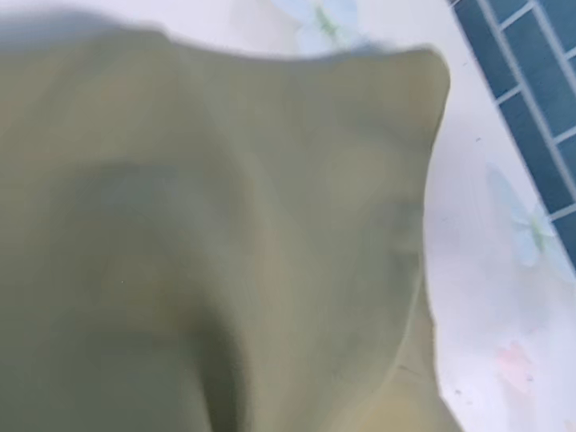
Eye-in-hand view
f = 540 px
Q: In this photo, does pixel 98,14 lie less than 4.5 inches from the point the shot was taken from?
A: No.
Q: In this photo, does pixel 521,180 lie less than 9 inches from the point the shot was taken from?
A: No.
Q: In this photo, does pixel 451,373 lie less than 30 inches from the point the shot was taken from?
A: Yes.
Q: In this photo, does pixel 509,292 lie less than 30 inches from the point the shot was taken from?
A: Yes.
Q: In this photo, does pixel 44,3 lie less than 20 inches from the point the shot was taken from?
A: Yes.
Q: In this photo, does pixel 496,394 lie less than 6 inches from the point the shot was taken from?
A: No.
